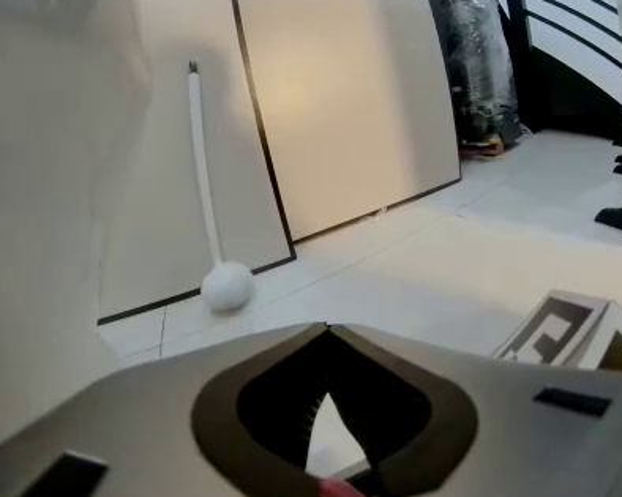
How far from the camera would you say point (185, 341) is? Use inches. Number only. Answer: 15.5
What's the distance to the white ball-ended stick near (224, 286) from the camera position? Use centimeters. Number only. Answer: 43.5
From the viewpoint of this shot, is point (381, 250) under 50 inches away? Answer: Yes
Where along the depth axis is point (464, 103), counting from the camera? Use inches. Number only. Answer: 39.7
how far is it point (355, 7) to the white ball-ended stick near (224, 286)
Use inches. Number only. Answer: 30.8
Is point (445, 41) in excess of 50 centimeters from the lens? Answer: Yes
